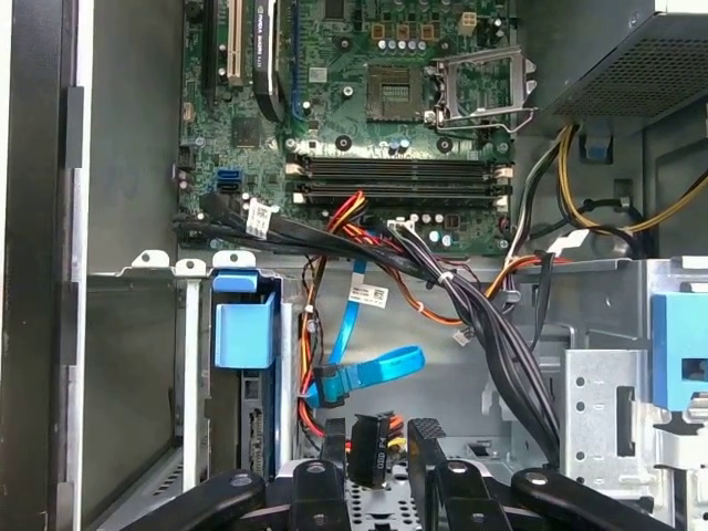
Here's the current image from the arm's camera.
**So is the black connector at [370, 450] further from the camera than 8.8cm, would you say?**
Yes.

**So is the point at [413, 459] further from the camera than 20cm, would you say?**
No.

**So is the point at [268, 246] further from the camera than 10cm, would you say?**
Yes.

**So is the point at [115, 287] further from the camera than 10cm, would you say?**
Yes.

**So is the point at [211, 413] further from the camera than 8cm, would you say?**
Yes.

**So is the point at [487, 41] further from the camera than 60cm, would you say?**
No.

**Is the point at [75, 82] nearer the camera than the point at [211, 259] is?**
Yes.

